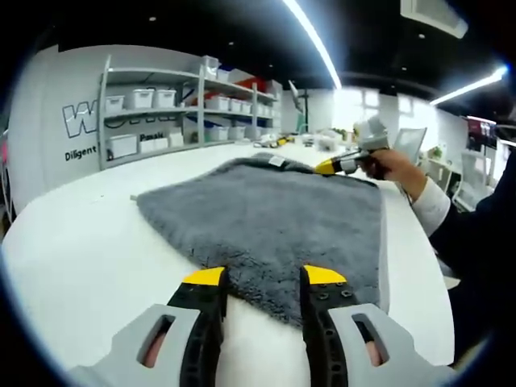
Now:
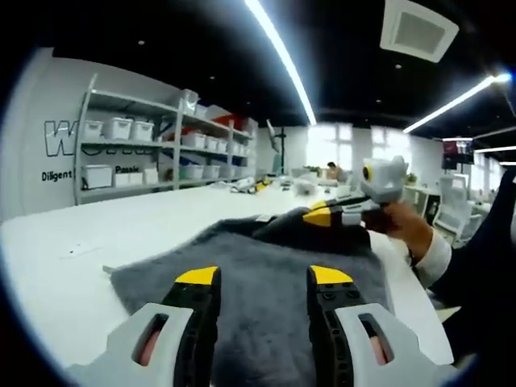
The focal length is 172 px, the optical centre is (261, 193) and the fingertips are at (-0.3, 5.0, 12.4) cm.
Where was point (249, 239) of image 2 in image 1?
[261, 170]
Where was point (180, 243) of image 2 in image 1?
[200, 174]
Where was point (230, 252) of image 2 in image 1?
[244, 178]
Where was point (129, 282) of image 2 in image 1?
[153, 199]
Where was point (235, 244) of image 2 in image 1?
[248, 173]
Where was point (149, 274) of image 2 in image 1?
[170, 193]
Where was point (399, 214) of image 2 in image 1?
[387, 158]
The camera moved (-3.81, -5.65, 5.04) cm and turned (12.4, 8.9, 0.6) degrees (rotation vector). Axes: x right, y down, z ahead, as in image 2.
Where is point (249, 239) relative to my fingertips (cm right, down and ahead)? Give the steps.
In image 1: (261, 170)
Lens distortion: too large to triangulate
Estimated depth ≈ 32.1 cm
Right of the camera ≈ -2.2 cm
Down from the camera ≈ 8.8 cm
Offset = (right, down, depth) − fingertips = (-2.2, 8.8, 32.1) − (-0.3, 5.0, 12.4) = (-1.9, 3.8, 19.7) cm
Is that point where the fingertips would close? no
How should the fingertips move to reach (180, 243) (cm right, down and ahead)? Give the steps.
In image 1: (200, 174)
Lens distortion: too large to triangulate
Estimated depth ≈ 31.2 cm
Right of the camera ≈ -16.5 cm
Down from the camera ≈ 10.2 cm
Offset = (right, down, depth) − fingertips = (-16.5, 10.2, 31.2) − (-0.3, 5.0, 12.4) = (-16.2, 5.2, 18.8) cm
Is that point where the fingertips would close? no
